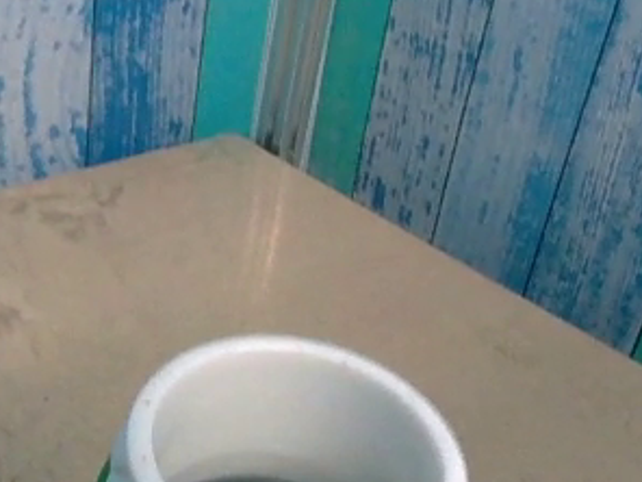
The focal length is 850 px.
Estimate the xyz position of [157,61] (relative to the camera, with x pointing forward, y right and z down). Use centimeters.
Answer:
(58.8, -11.6, -12.6)

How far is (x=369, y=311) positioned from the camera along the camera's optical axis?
477 mm

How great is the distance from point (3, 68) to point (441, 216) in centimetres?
32.1

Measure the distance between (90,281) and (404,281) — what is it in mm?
184

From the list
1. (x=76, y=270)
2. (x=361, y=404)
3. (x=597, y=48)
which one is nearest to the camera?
(x=361, y=404)

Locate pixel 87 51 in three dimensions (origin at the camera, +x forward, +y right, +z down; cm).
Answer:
(54.0, -15.2, -12.4)

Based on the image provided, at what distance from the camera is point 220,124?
662mm

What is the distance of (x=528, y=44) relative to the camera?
1.799ft

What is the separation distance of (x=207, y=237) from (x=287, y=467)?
1.374 feet

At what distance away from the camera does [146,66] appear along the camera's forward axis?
58.2 cm

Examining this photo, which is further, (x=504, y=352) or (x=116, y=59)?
(x=116, y=59)

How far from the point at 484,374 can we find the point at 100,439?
20.0 centimetres

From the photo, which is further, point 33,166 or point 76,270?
point 33,166

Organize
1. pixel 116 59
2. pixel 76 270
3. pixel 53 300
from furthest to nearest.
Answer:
pixel 116 59 → pixel 76 270 → pixel 53 300

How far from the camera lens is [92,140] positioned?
57.5 centimetres

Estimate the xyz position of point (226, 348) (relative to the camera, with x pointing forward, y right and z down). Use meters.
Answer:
(0.096, -0.011, 0.012)

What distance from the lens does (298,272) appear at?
49.7 cm

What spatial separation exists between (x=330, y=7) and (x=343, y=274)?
24.1 centimetres

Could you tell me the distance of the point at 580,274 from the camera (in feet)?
1.850

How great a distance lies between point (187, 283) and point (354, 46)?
10.51 inches

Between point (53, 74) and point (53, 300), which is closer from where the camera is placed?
point (53, 300)

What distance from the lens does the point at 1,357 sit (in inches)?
15.16

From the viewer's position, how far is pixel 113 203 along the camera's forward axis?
0.528 meters
